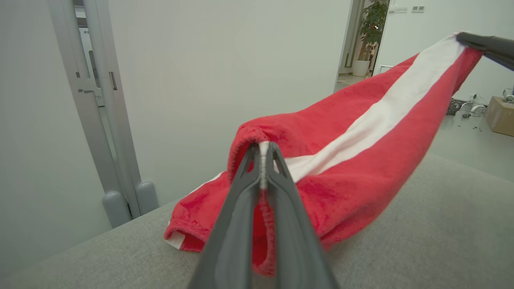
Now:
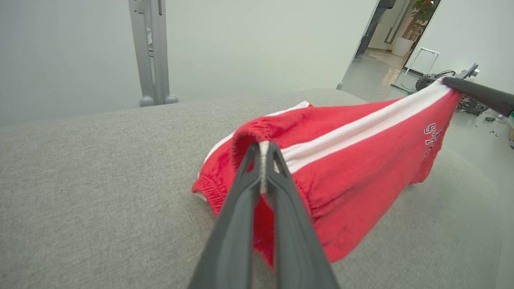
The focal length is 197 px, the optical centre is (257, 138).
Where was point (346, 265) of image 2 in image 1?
out of view
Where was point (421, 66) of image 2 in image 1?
hidden
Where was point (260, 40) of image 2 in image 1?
[241, 93]
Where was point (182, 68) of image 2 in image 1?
[154, 144]
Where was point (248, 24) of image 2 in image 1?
[225, 79]
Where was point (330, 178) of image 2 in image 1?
moved
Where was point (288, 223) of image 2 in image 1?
on the gripper
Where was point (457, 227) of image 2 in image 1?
out of view
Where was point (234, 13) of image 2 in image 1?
[207, 71]
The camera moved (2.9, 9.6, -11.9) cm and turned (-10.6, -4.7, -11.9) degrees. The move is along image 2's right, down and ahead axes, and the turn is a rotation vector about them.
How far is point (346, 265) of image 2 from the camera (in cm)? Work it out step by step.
Same point in image 1: out of view, so can't triangulate
Estimated depth ≈ 17.8 cm
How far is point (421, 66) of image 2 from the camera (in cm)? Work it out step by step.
Same point in image 1: hidden, so can't triangulate
Estimated depth ≈ 296.8 cm
